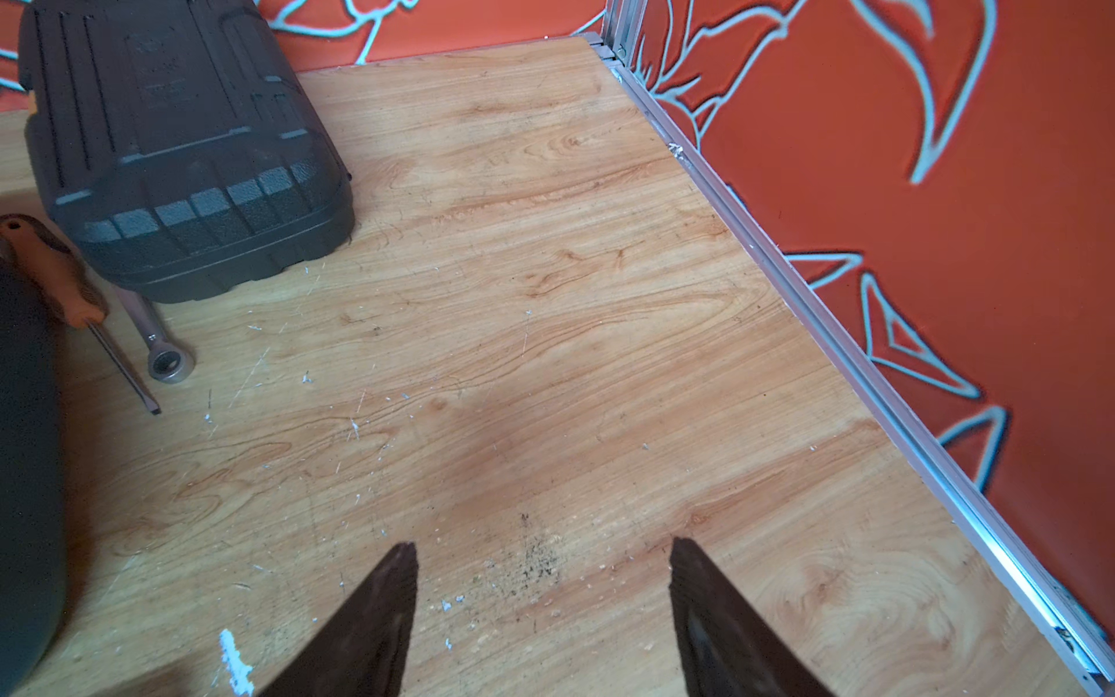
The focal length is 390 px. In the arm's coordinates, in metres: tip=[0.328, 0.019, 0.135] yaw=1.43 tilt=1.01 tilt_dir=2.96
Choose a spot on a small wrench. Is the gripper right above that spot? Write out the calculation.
Small wrench: at (168, 359)
Going straight down, the gripper lands at: (533, 579)
Error right in the image ≈ -0.214 m
Error up in the image ≈ 0.101 m
Image right, in the arm's axes = (cos(yaw), sin(yaw)) = (cos(1.43), sin(1.43)) = (0.140, 0.990)
Image up, in the arm's axes = (-sin(yaw), cos(yaw)) = (-0.990, 0.140)
Move = error right · image right + error up · image up = -0.214 · (0.140, 0.990) + 0.101 · (-0.990, 0.140) = (-0.130, -0.198) m
Goal = tip + move = (0.328, 0.019) + (-0.130, -0.198) = (0.198, -0.179) m
Length of the move = √((-0.130)² + (-0.198)²) = 0.237 m
Lined up (within 0.02 m)? 0.237 ≥ 0.02, so no
